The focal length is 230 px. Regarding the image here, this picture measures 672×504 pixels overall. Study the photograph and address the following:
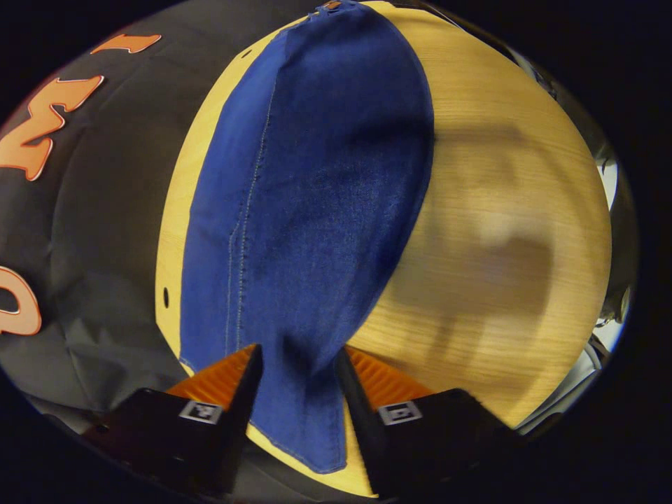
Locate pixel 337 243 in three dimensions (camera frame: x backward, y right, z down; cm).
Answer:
(-14.8, 0.1, -0.6)

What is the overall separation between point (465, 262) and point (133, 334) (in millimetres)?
893

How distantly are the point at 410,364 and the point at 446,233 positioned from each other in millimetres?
89

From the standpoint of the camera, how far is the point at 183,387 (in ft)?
0.23

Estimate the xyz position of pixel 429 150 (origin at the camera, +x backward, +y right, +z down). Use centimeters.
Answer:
(-11.7, 6.0, -7.0)

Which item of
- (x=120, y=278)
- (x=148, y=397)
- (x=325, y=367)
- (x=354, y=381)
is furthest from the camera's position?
(x=120, y=278)

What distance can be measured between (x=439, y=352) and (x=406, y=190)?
0.352 feet

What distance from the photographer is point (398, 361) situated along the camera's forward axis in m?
0.12

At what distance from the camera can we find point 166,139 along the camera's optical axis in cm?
44.4

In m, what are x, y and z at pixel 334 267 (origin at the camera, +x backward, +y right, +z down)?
(-0.148, -0.001, 0.011)

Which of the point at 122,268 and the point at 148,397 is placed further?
the point at 122,268

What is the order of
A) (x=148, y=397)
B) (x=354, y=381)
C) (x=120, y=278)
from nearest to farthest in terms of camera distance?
(x=148, y=397) → (x=354, y=381) → (x=120, y=278)

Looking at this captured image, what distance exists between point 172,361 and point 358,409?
2.843ft

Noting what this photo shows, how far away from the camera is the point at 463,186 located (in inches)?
4.14

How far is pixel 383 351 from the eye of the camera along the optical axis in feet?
0.42

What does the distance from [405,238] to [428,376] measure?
0.10 m

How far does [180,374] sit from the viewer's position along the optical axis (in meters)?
0.56

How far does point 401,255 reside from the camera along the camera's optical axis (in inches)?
5.03

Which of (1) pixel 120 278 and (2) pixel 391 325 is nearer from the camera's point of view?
(2) pixel 391 325

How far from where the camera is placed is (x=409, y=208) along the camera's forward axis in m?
0.12

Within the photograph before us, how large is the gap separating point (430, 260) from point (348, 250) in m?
0.05

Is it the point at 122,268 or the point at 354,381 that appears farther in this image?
the point at 122,268

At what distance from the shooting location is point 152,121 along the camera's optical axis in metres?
0.38
